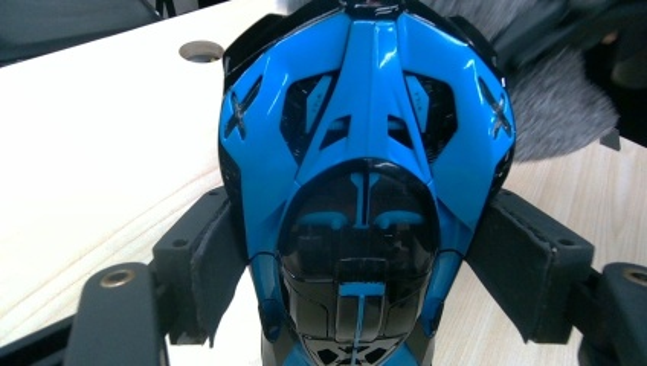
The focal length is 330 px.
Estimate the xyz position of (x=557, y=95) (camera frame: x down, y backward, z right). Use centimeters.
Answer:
(-3.6, -13.6, 9.7)

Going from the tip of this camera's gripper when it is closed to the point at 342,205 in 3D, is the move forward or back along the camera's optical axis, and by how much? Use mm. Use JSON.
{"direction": "back", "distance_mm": 40}

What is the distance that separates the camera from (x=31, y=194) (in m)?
0.23

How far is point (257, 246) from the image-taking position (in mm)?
81

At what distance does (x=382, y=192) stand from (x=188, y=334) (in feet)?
0.16

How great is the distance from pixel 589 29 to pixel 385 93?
102 millimetres

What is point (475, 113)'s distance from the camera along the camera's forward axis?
0.07m

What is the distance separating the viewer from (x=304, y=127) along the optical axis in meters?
0.07

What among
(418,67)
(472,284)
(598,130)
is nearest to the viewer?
(418,67)

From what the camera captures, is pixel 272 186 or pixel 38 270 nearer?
pixel 272 186

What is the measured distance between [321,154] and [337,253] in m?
0.02

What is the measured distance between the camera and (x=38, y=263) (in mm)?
203

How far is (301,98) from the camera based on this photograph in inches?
2.70

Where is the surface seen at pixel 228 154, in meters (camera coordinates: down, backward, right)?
(-0.006, -0.073, -0.021)

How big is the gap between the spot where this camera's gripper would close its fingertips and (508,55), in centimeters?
8.1

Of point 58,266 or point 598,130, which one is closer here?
point 598,130

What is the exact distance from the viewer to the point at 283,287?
8.4 cm

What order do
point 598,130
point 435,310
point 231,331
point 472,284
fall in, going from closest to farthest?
point 435,310 → point 598,130 → point 231,331 → point 472,284

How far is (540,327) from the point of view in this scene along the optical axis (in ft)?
0.21

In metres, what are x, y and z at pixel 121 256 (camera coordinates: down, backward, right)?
(0.048, -0.213, -0.131)

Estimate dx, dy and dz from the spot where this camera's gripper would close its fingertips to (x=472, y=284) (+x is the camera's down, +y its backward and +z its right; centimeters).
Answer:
(6.6, -12.6, 9.8)

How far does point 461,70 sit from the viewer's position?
6.4 cm

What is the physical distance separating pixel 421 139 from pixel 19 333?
23.3 centimetres

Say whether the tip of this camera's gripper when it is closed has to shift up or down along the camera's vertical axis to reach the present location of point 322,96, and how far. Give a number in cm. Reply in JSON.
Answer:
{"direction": "up", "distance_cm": 2.5}

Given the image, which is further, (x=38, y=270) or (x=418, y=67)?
(x=38, y=270)

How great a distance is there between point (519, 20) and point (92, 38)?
36.43 inches
